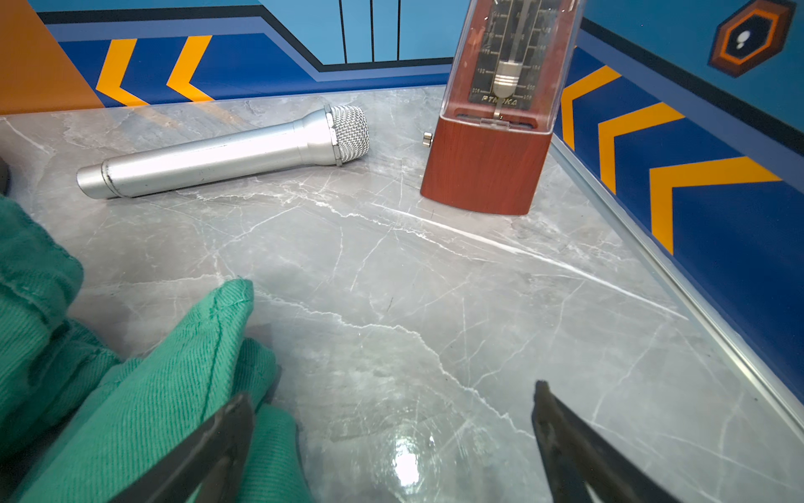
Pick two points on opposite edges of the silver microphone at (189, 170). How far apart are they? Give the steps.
Actual size ≈ 23.3 cm
Opposite edges: (87, 195), (367, 127)
Apparent size = sqrt((367 - 87)^2 + (195 - 127)^2) = 288 px
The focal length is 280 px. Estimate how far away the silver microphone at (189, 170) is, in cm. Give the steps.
Distance = focal length * actual size / apparent size = 280 * 23.3 / 288 = 22.7 cm
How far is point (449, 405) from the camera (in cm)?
15.3
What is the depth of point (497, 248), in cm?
21.8
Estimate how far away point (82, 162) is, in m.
0.273
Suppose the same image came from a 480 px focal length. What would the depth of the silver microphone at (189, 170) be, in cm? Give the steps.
Distance = focal length * actual size / apparent size = 480 * 23.3 / 288 = 38.8 cm
